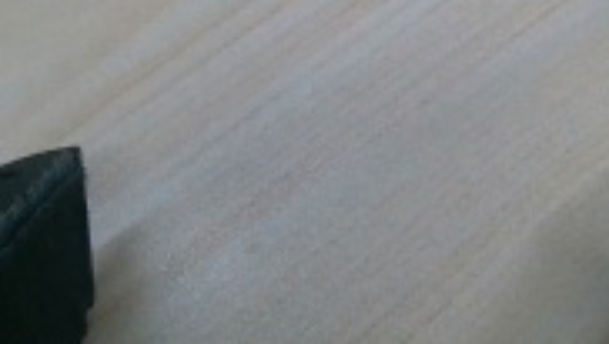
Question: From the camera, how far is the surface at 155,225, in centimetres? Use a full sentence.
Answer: The surface at 155,225 lies at roughly 11.4 centimetres from the camera.

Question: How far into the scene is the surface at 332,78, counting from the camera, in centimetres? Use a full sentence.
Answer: The camera sees the surface at 332,78 at a depth of 12.4 centimetres.

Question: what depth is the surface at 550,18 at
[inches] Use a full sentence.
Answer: The surface at 550,18 sits 5.1 inches from the camera.

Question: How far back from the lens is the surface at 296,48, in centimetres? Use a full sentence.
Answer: From where the picture was taken, the surface at 296,48 is about 12.7 centimetres away.

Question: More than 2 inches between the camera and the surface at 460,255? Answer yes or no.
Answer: yes

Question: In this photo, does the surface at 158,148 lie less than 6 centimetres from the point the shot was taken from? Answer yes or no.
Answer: no

